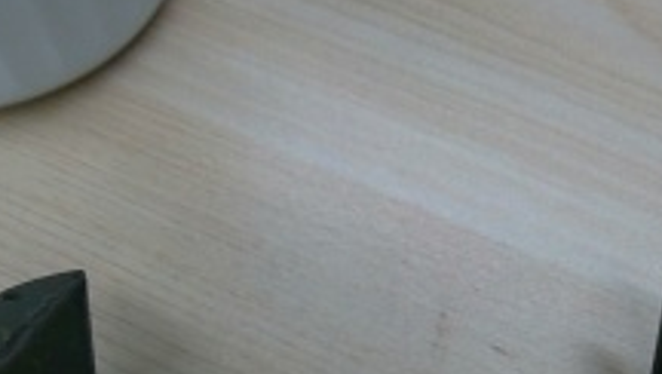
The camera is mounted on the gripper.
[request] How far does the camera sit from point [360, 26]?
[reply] 14.2 cm
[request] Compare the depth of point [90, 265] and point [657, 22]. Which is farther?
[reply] point [657, 22]
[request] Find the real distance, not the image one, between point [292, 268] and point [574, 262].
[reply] 4.8 cm
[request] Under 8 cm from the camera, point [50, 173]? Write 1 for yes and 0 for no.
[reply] 0
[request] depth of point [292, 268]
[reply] 11.3 cm
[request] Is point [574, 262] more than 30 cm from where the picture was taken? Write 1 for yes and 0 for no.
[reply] 0
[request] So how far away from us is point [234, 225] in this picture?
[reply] 11.7 cm
